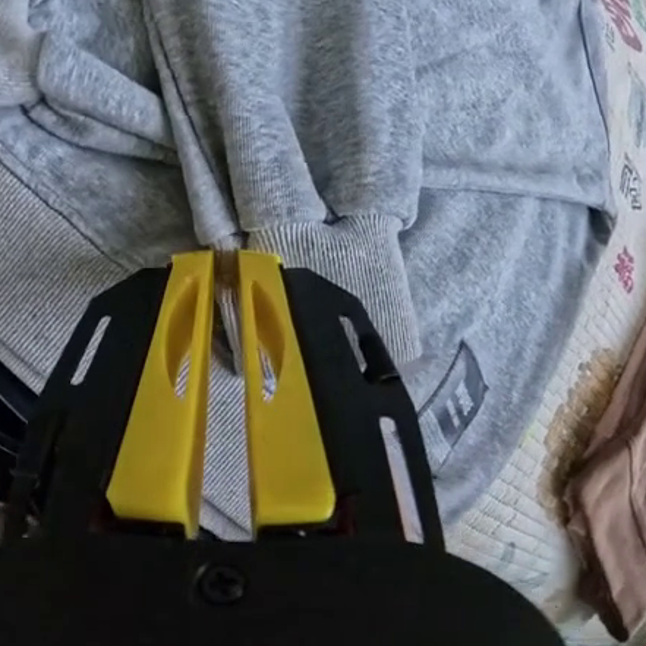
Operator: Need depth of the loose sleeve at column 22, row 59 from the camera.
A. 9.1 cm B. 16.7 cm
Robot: B
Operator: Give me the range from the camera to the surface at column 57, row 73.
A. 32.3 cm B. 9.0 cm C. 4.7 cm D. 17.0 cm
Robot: D
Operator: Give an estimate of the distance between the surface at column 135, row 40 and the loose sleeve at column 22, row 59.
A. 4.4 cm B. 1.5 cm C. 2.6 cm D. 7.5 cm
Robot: D
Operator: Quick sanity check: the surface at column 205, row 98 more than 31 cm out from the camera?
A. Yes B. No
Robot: B
